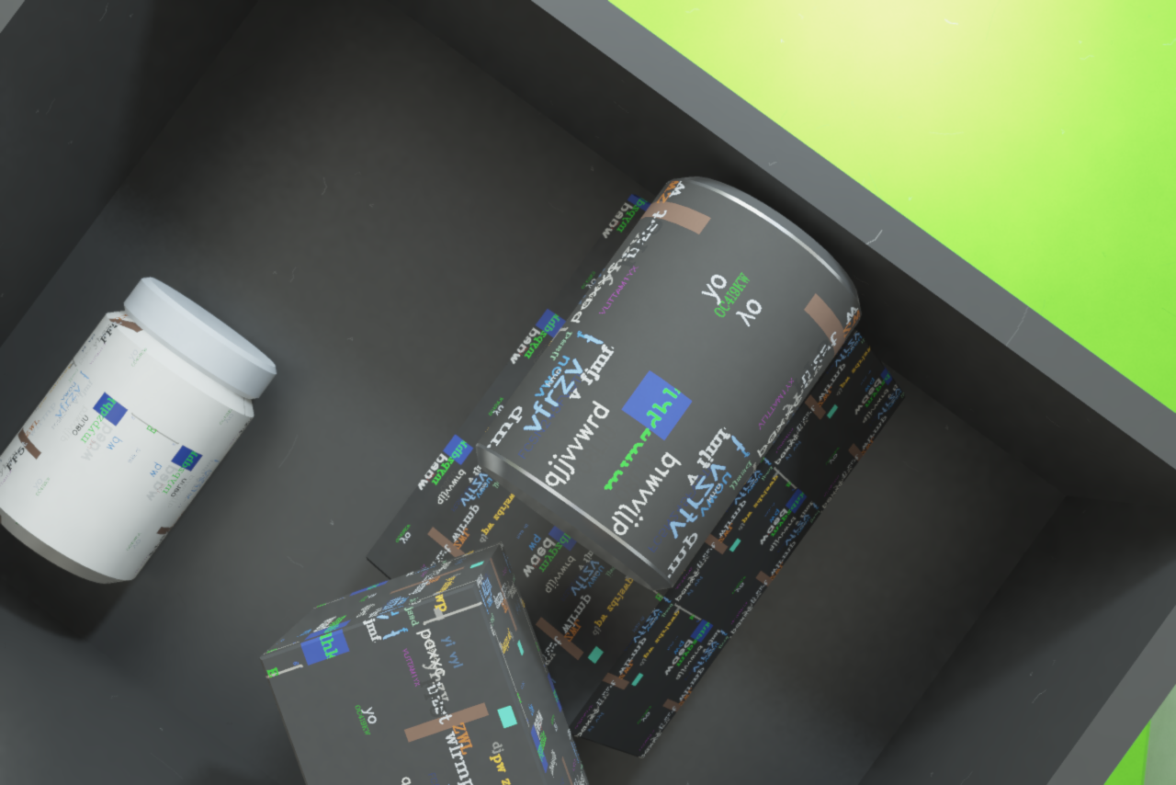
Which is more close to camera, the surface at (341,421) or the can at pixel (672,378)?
The can at pixel (672,378), by the look of it.

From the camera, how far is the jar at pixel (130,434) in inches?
Depth: 22.2 inches.

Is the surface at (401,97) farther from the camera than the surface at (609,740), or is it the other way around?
The surface at (401,97) is the more distant one.

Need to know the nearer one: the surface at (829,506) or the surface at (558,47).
It's the surface at (558,47).

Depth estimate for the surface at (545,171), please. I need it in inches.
24.9 inches, roughly.

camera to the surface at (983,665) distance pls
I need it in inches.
Its depth is about 23.0 inches.

